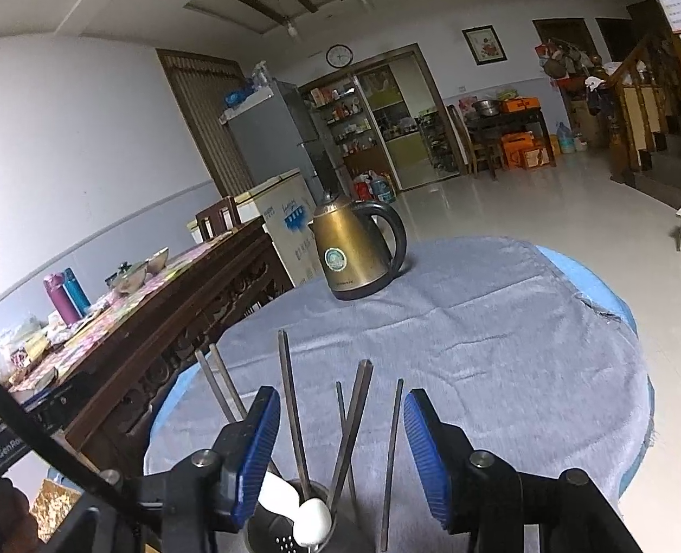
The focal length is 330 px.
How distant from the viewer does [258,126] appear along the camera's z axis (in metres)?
2.945

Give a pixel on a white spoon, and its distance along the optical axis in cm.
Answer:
(313,520), 17.6 cm

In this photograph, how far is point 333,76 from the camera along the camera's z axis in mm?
4158

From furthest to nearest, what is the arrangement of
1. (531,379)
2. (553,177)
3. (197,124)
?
(553,177) → (197,124) → (531,379)

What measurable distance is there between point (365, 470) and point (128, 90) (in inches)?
108.71

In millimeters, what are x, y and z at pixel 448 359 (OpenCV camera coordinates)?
(151, 114, 439)

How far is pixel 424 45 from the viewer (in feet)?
12.160

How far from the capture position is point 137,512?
0.185 ft

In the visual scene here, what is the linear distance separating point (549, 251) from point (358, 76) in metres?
4.691

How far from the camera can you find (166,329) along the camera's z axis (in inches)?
27.61

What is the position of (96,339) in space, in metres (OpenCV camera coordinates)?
(-0.526, 0.121, 0.568)

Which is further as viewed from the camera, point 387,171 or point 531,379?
point 387,171

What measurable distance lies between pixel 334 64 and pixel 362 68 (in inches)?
15.92

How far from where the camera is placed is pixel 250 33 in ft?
10.215

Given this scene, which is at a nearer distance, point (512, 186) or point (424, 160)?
point (512, 186)

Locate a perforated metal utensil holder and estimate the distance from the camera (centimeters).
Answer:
(287,541), 20.1 centimeters

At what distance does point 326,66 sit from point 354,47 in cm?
48.7

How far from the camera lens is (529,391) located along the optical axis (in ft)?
1.068

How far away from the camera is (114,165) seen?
5.481 ft
